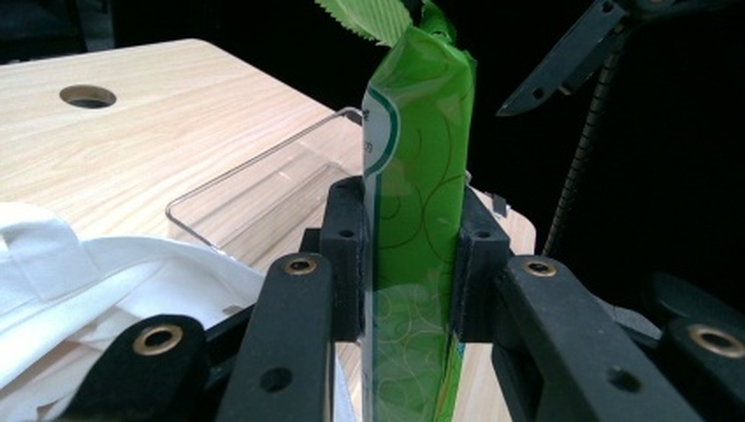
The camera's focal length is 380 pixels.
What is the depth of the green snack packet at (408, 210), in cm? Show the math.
Physical size ≈ 2.0 cm
Opposite edges: (368, 209), (461, 213)
Apparent size = √((461 − 368)² + (213 − 209)²) = 93 px
Depth = focal length × physical size ÷ apparent size = 380 × 2.0 ÷ 93 = 8.2 cm
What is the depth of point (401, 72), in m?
0.072
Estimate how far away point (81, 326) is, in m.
0.183
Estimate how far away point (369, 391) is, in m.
0.100
